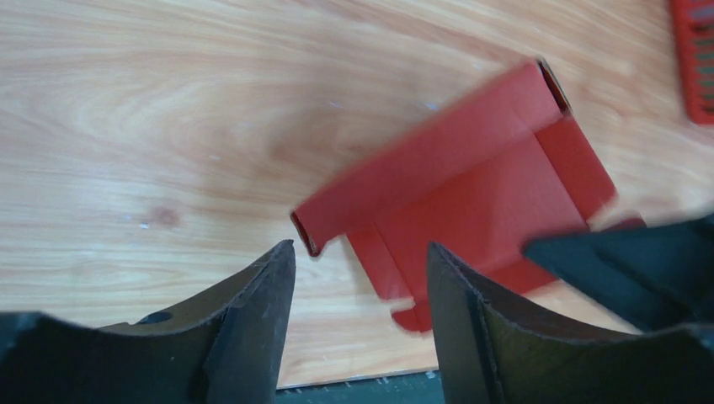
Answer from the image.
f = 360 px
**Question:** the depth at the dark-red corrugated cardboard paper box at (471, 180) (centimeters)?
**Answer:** 21.3

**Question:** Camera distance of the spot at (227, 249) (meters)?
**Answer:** 0.228

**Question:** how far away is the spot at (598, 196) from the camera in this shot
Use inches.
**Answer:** 7.8

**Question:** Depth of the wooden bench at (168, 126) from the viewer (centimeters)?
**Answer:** 20.7

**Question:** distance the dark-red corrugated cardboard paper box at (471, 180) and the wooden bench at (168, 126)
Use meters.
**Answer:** 0.178

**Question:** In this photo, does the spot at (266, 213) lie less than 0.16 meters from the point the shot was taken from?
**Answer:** no

